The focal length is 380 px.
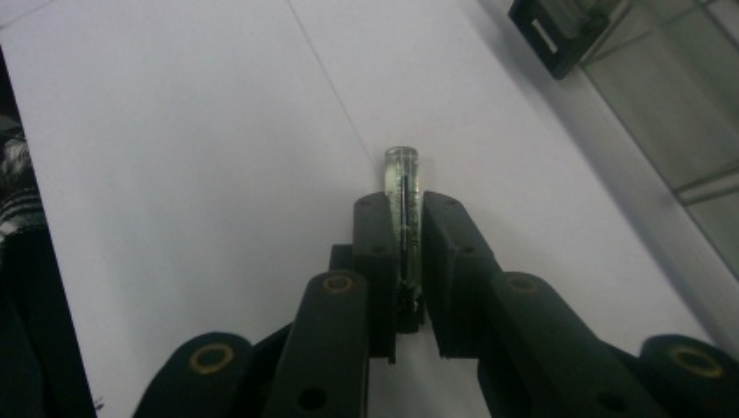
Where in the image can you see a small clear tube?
[401,180]

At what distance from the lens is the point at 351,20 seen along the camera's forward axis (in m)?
0.130

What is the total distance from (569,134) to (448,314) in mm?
73

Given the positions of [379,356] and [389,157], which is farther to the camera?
[389,157]

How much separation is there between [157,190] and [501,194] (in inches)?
4.34

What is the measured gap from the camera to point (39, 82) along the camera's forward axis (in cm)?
13.9

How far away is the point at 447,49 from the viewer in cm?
12.4

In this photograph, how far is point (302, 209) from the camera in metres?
0.118

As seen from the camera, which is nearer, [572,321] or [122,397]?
[572,321]

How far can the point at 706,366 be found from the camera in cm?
5.3

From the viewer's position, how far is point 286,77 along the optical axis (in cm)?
12.8

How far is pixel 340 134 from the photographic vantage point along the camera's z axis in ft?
0.400

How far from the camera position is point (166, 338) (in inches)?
4.55

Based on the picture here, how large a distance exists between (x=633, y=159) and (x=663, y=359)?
0.075m

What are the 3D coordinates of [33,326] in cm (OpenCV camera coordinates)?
(-11.5, 4.1, 12.9)

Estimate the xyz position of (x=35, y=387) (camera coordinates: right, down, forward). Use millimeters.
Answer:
(-108, 58, 122)

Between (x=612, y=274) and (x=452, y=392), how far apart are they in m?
0.055
